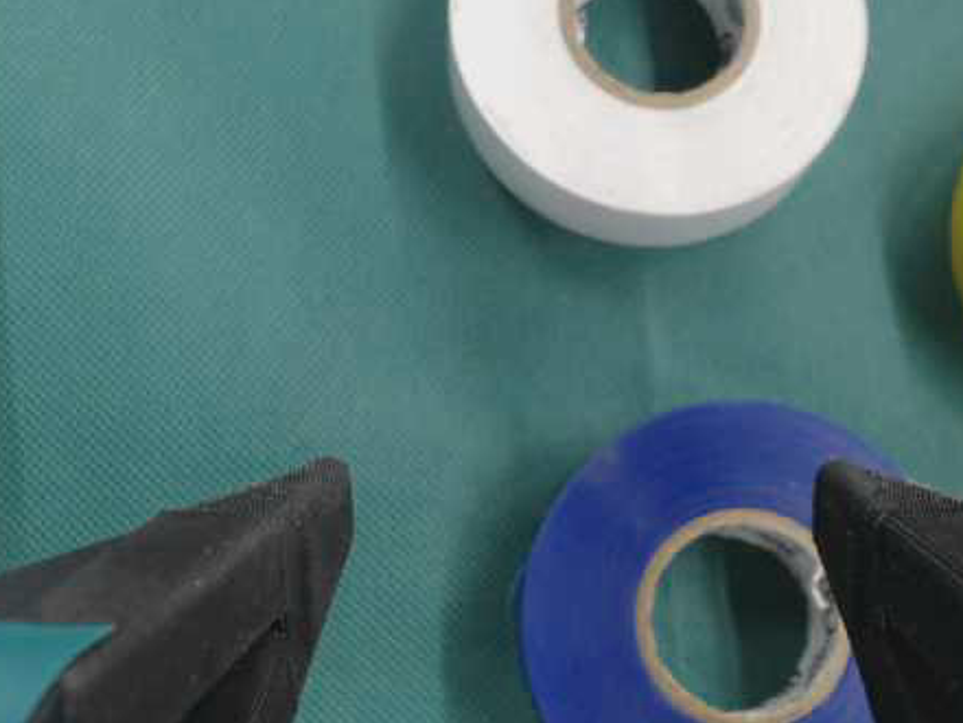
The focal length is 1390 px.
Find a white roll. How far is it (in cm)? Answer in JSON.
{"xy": [633, 167], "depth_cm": 24.4}
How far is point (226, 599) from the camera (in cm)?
12.6
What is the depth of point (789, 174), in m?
0.247
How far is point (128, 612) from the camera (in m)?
0.110
